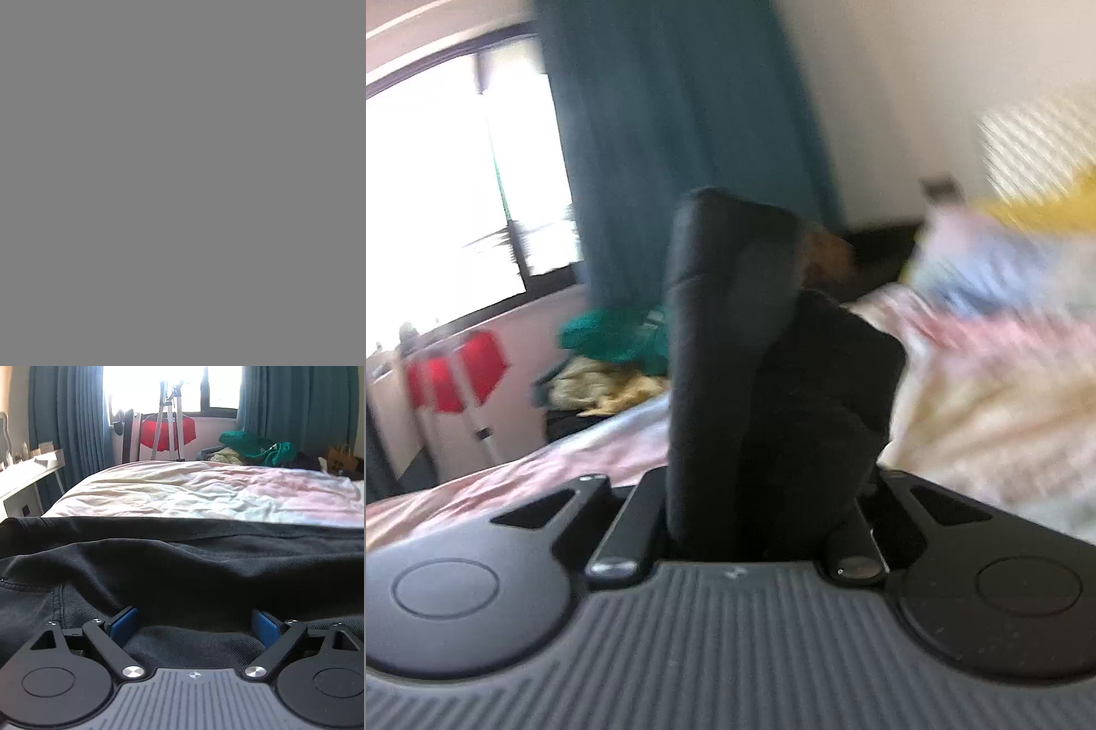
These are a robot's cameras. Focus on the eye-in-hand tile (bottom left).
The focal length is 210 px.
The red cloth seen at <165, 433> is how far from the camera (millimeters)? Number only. 1190
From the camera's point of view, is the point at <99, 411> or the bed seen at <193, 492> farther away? point at <99, 411>
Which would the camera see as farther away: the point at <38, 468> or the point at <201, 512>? point at <38, 468>
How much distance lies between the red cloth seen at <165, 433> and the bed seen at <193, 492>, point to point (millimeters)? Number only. 934
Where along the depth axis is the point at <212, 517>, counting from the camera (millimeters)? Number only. 371
